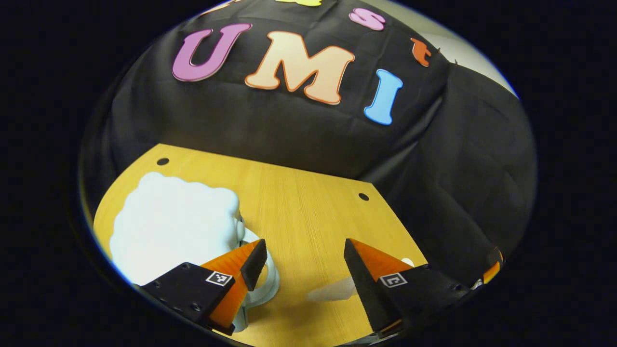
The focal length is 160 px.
proximity winner point x=411, y=202 vs point x=233, y=80: point x=233, y=80
range offset point x=300, y=197 behind point x=225, y=197: 0.296 metres
point x=289, y=243 camera depth: 0.338 metres
measured depth of the bench near x=299, y=202: 0.484 metres
